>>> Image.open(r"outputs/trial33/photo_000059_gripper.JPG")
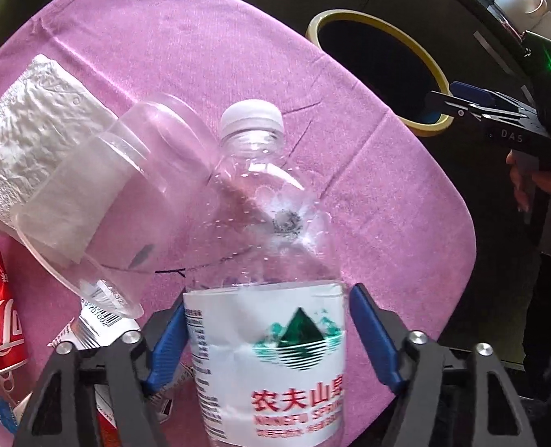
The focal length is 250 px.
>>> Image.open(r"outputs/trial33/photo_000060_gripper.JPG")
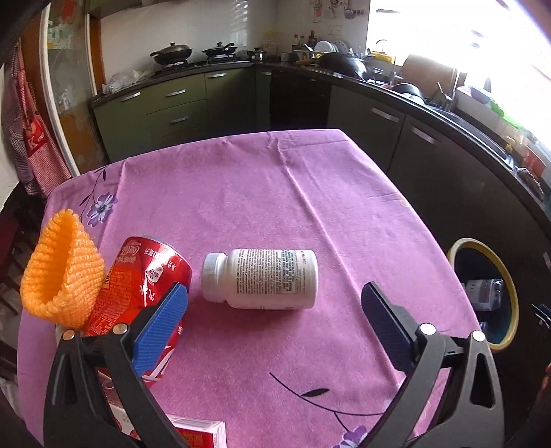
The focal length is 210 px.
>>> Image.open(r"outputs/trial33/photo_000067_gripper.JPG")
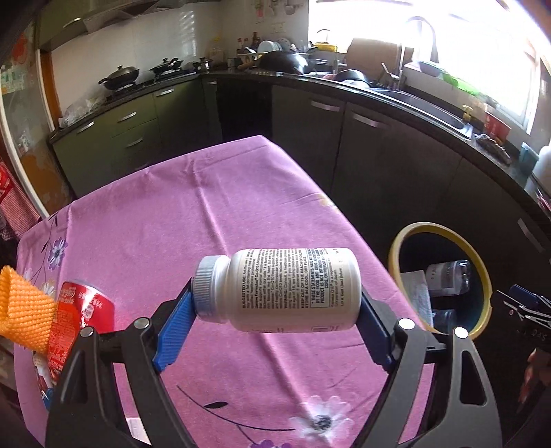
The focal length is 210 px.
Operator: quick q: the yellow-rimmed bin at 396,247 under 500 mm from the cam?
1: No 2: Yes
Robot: 2
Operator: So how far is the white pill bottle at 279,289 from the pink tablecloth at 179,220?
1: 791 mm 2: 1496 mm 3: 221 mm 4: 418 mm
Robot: 3
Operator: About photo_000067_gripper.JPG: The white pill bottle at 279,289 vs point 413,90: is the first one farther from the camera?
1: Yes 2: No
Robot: 2
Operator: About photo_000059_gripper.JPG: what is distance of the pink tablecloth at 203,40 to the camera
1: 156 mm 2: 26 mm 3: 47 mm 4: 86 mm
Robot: 1
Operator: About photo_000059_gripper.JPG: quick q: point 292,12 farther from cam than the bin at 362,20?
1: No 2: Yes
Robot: 2
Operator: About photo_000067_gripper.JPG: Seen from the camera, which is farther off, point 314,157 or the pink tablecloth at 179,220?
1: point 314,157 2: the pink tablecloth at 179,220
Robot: 1
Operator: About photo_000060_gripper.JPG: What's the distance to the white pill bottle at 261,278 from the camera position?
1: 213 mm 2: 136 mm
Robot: 2
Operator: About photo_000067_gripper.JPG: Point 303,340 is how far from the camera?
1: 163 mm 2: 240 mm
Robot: 1
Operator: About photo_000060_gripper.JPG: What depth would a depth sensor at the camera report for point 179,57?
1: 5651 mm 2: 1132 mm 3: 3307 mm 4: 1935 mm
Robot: 2
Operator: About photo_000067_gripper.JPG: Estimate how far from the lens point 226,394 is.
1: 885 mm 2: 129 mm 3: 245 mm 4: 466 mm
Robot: 2
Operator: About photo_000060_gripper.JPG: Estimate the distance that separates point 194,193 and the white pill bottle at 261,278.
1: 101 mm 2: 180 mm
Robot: 2
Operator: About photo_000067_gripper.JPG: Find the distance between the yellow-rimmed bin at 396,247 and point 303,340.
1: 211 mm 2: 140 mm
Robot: 1
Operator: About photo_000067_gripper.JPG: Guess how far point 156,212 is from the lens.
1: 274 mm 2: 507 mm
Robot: 1
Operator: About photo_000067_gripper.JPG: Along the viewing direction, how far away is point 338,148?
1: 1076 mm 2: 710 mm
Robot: 2
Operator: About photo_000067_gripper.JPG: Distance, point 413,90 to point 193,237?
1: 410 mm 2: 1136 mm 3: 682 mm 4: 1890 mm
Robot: 2
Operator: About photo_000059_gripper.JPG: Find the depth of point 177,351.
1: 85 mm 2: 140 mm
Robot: 1
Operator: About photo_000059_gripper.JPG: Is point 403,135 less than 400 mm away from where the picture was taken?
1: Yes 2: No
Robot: 1
